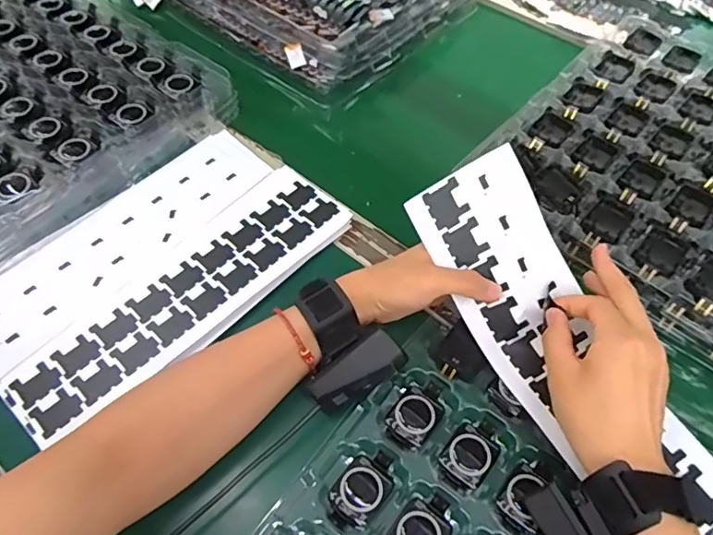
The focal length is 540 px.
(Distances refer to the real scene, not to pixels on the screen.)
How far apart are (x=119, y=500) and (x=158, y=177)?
307 mm

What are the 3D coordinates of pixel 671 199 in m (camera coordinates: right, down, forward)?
(0.271, -0.058, 0.461)

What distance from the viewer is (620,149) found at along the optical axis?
0.496 metres

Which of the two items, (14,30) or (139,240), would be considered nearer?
(139,240)

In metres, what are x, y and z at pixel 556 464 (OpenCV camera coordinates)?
(0.137, 0.135, 0.367)

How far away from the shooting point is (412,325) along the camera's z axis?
1.403 ft

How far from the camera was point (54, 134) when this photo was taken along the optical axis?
51.0 centimetres

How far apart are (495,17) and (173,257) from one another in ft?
1.766

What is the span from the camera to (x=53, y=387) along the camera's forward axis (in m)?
0.396

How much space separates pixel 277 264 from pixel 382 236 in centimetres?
10.3

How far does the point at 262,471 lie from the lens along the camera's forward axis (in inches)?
15.26

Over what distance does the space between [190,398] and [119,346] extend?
0.338 ft

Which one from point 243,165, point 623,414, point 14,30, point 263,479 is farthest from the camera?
point 14,30

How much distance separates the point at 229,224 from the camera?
488 millimetres

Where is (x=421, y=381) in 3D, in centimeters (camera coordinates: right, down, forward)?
(4.8, 8.4, 39.7)

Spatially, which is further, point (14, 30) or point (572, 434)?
point (14, 30)

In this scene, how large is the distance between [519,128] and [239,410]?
35.3 centimetres

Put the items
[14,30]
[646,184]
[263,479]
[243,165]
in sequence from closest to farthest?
[263,479] < [646,184] < [243,165] < [14,30]

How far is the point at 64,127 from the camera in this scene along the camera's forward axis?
515 millimetres

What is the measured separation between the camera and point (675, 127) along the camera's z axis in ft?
1.692

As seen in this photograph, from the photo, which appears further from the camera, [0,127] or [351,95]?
[351,95]

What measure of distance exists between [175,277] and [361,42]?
327mm

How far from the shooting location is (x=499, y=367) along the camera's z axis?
400 mm
